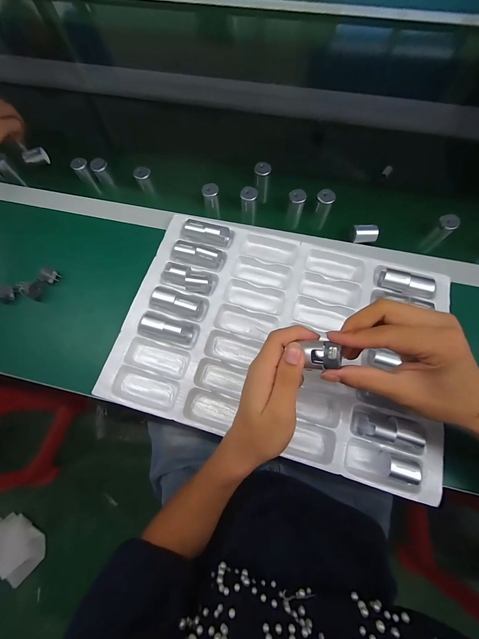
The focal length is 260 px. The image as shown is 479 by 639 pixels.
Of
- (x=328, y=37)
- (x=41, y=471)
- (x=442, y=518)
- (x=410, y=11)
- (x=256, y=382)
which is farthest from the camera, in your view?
(x=328, y=37)

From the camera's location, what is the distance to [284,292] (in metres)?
0.399

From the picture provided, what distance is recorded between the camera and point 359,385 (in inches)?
8.90

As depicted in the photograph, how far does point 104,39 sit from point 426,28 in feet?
5.760

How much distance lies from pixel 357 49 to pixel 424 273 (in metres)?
2.231

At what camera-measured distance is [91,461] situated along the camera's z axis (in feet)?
3.242

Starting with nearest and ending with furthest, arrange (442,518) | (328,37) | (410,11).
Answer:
(442,518) < (410,11) < (328,37)

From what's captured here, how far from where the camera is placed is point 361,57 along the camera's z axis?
1.731m

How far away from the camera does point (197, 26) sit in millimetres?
1531

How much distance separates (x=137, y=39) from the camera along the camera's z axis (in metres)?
1.440

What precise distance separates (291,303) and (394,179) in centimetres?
64.1

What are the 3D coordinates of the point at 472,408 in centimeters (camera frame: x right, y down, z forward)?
(18.5, 7.1, 20.6)

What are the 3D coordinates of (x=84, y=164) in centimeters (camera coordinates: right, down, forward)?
(-29.5, -29.5, 49.2)

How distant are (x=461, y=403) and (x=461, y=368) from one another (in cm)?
3.1

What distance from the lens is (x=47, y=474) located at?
92.3cm

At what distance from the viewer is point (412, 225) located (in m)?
0.746

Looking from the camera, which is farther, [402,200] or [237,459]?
[402,200]

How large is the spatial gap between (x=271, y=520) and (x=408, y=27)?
8.052ft

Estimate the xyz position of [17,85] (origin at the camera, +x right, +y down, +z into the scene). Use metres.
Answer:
(-0.928, -0.981, 1.083)

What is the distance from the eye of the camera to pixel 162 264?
0.419 metres

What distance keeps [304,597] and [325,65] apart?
270.7 centimetres

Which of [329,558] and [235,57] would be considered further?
[235,57]

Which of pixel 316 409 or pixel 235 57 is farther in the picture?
pixel 235 57
